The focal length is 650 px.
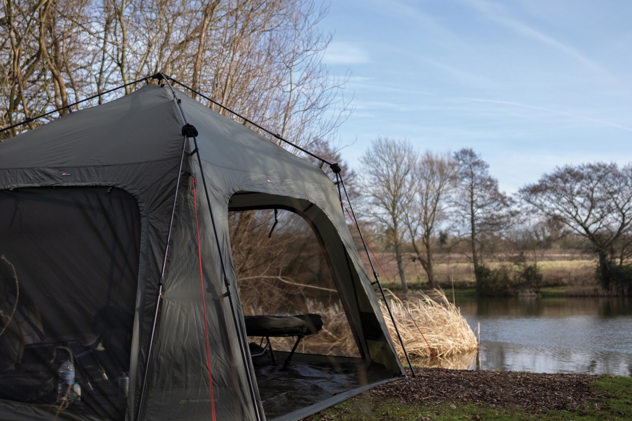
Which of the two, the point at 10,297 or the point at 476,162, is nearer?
the point at 10,297

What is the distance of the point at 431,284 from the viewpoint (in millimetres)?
24175

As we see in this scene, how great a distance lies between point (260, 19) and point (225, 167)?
5.48m

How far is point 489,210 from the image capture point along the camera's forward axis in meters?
25.8

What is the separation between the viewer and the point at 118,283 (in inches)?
160

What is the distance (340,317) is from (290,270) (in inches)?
104

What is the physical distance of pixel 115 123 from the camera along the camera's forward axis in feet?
15.2

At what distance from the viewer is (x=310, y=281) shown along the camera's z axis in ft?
47.9

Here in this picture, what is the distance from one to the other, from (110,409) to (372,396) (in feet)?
7.40

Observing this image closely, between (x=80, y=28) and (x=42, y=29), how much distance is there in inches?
50.0

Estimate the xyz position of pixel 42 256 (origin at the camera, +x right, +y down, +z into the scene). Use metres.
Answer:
(-1.82, 0.31, 4.25)

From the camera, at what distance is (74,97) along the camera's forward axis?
950 cm

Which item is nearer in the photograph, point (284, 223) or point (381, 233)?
point (284, 223)

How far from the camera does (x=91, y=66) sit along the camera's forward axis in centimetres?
965

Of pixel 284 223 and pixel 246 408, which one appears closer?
pixel 246 408

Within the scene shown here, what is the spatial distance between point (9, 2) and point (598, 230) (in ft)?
70.6

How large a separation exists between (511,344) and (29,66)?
9486 mm

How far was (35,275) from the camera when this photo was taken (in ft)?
13.9

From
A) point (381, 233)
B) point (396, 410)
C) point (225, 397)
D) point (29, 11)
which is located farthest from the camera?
point (381, 233)

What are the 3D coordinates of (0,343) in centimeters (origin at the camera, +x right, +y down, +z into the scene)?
(-207, 87, 419)

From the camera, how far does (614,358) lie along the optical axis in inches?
407

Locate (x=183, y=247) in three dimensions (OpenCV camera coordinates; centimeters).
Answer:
(-85, 24, 411)

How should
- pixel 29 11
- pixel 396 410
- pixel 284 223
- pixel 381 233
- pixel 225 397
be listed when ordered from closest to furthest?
pixel 225 397, pixel 396 410, pixel 29 11, pixel 284 223, pixel 381 233
